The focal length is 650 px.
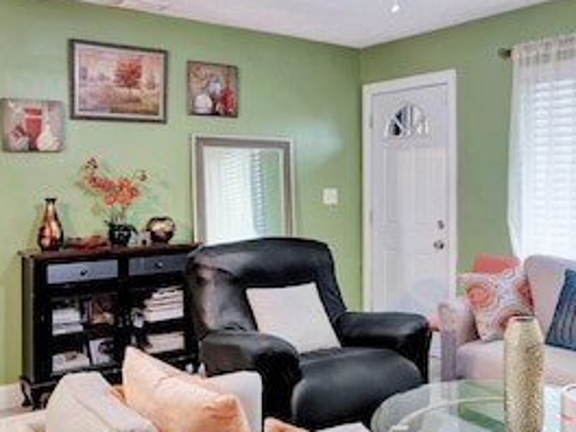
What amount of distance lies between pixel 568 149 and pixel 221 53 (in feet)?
8.54

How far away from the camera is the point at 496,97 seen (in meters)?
4.25

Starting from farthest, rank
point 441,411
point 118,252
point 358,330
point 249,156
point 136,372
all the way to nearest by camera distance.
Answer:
point 249,156, point 118,252, point 358,330, point 441,411, point 136,372

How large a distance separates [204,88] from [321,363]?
252 cm

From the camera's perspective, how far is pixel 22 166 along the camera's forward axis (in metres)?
4.33

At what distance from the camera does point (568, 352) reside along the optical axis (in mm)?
3046

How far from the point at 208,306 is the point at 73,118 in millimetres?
1792

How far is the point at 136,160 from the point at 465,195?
2272 millimetres

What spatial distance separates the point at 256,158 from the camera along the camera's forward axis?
200 inches

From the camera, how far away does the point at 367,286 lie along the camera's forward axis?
215 inches

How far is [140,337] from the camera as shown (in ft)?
14.4

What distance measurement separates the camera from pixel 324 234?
5374mm

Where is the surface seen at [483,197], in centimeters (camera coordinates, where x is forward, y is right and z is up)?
(437, 137, 13)

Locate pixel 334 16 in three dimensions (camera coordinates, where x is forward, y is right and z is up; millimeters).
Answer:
(4506, 343, 1392)

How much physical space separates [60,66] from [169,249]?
1.33 meters

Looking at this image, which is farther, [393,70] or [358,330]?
[393,70]

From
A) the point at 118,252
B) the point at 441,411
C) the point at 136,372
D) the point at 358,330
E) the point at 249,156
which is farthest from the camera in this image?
the point at 249,156

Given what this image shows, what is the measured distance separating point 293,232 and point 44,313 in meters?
1.85

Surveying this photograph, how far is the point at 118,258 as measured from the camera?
4303mm

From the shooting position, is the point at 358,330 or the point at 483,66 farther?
the point at 483,66

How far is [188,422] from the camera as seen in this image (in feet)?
5.12

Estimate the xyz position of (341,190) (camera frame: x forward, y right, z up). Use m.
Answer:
(5.47, 0.47, 0.21)

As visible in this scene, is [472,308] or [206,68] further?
[206,68]
